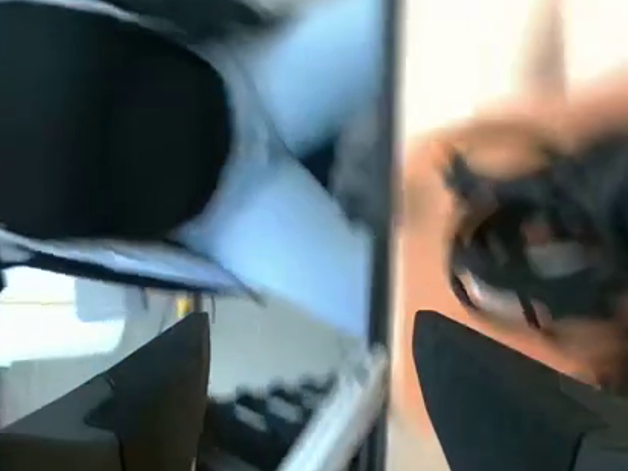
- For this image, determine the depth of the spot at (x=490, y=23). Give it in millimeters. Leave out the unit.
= 253
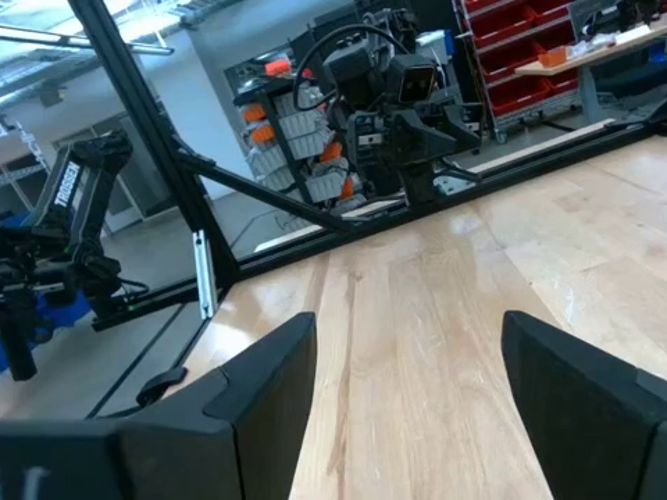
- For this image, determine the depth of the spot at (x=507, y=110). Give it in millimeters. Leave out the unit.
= 3519
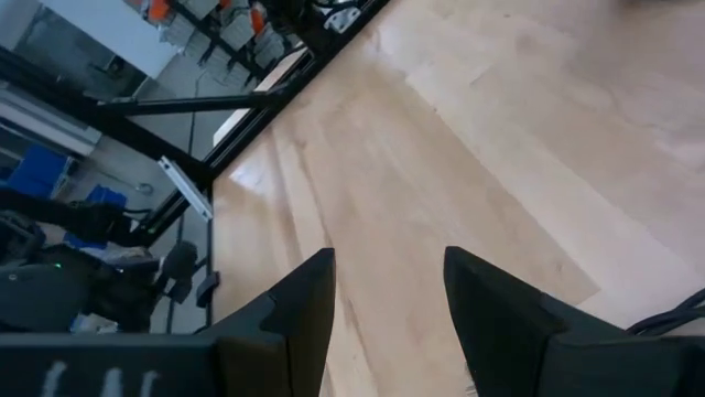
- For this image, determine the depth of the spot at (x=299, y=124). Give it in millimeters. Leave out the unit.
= 582
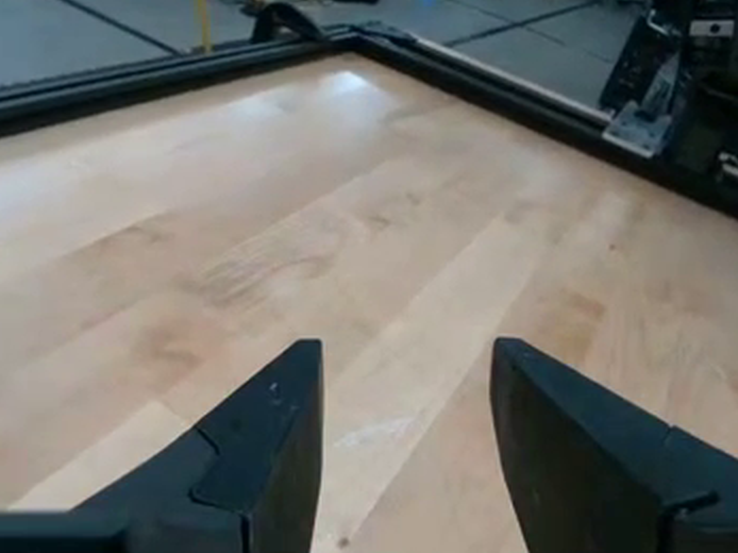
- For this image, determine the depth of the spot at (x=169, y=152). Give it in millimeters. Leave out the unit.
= 443
